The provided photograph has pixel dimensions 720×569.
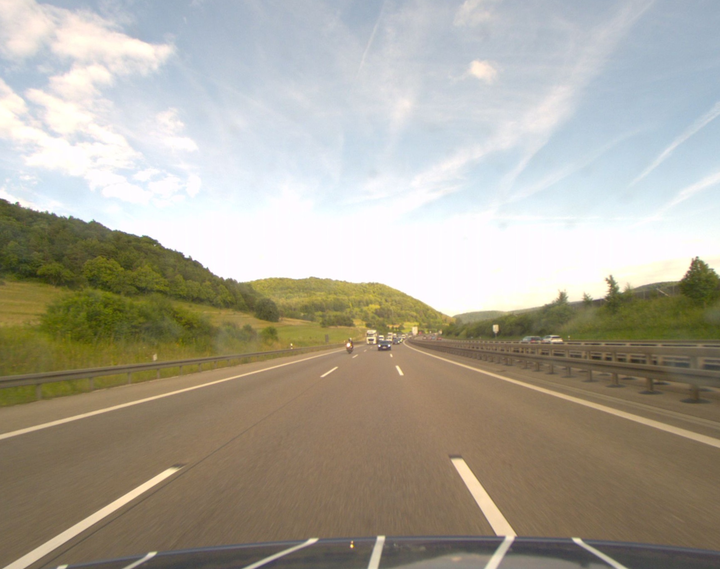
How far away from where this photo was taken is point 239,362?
28236 millimetres

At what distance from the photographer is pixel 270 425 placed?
7439 millimetres

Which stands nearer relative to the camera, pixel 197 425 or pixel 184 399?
pixel 197 425

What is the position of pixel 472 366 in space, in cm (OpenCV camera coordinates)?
(618, 453, 2021)

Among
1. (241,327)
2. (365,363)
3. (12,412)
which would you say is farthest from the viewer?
(241,327)

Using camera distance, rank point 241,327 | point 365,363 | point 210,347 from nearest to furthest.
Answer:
point 365,363, point 210,347, point 241,327

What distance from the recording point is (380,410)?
862cm

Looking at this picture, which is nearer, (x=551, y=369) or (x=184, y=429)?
(x=184, y=429)

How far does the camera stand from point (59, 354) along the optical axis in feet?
62.1

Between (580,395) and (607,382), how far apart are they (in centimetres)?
243

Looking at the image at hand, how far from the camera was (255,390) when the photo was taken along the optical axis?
12847mm

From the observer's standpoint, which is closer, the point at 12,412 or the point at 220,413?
the point at 220,413

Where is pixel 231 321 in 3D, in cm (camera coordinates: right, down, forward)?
(-1512, 456, 4609)

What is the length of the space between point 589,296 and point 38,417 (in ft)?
247

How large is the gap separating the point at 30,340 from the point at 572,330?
6703cm

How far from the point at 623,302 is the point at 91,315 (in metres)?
66.6

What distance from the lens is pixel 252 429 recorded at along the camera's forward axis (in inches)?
277

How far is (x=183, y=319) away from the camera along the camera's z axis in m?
33.6

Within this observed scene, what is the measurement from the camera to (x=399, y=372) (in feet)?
59.5

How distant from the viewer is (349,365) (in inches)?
927

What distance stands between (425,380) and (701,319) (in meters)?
42.8

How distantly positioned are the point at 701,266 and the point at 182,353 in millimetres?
53403

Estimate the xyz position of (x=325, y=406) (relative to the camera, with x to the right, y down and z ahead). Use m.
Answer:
(-0.89, 3.12, 9.41)
